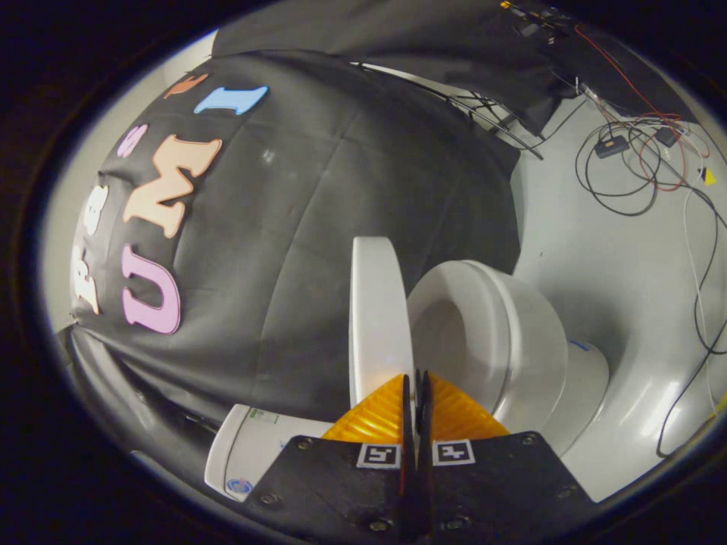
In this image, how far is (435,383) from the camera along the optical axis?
11.8cm

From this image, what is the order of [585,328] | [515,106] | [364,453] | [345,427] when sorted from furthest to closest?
[515,106] → [585,328] → [345,427] → [364,453]

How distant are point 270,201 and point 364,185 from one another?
0.958ft

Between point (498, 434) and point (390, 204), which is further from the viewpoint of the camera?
point (390, 204)

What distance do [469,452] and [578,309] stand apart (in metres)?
0.677

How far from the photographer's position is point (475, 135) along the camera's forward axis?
813 millimetres

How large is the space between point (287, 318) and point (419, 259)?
45.5 centimetres

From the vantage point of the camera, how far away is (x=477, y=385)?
0.647 ft

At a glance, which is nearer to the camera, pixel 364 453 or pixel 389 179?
pixel 364 453

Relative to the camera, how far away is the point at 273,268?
0.719 metres

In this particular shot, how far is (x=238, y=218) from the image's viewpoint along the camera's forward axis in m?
0.700

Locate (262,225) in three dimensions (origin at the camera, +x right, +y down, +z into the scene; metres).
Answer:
(-0.314, -0.162, 0.707)

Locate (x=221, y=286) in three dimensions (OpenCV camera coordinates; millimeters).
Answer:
(-463, 44, 708)

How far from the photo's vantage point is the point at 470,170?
74.7 cm

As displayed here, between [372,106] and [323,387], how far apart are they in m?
1.121

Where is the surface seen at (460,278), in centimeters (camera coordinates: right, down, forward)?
(11.5, 0.7, 28.1)

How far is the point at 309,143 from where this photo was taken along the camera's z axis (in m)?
0.687

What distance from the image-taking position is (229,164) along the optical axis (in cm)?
67.9

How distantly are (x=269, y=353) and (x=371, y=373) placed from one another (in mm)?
719

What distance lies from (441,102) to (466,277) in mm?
1002

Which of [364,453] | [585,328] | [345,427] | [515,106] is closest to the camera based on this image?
[364,453]

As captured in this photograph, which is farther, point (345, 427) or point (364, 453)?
point (345, 427)

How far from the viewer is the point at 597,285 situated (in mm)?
425
